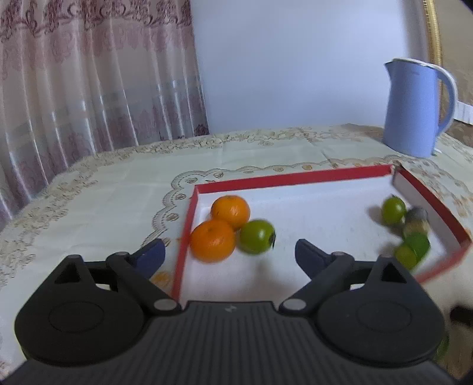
(1) How distant is the green tomato near (256, 236) from the red tray near (293, 177)? Report lengths in mm.
Solution: 118 mm.
(2) What's the green tomato near (256, 236)'s width? Report lengths in mm.
Solution: 36 mm.
(3) Along the viewing direction, how far away is the green tomato near (256, 236)? Report lengths in mm.
Solution: 203 mm.
(4) How far away from the viewer does the red tray near (293, 177) sit? Report lengths in mm.
Solution: 286 mm.
